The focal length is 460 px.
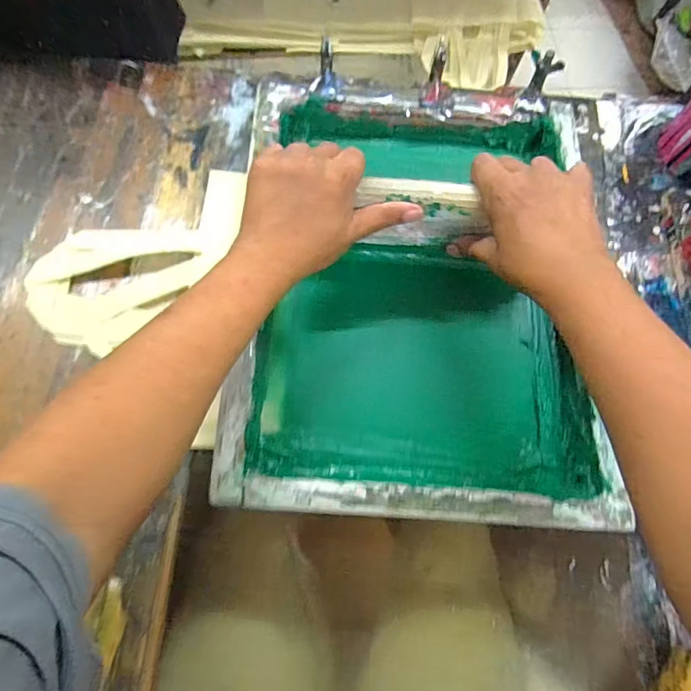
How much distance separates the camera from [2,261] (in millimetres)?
478

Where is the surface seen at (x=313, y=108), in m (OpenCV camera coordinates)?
(-0.035, -0.260, 0.504)

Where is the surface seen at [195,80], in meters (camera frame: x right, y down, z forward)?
(-0.186, -0.328, 0.569)

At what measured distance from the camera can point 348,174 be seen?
361 millimetres

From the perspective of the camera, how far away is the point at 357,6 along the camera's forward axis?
100.5 centimetres

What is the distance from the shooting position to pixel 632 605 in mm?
399

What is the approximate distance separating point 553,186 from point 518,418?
0.213 meters

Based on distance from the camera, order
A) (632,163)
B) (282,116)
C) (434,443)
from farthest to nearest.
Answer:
1. (632,163)
2. (282,116)
3. (434,443)

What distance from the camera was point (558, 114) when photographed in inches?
20.38

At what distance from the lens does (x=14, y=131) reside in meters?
0.528

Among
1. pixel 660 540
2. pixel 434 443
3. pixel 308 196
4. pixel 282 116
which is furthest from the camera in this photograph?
pixel 282 116

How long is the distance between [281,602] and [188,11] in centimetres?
117.3

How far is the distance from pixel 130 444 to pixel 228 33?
3.576ft

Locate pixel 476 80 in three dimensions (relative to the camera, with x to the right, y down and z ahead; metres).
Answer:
(0.300, -0.606, 1.051)

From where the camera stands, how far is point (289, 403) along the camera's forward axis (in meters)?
0.433

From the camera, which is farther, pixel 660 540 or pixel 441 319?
pixel 441 319

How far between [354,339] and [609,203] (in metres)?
0.344

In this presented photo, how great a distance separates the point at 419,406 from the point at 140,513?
260 mm

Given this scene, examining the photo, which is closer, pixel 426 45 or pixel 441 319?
pixel 441 319

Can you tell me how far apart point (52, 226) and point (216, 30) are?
30.97 inches

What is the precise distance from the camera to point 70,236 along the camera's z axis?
1.615ft

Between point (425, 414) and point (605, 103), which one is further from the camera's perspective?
point (605, 103)

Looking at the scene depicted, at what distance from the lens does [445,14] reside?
1020 millimetres
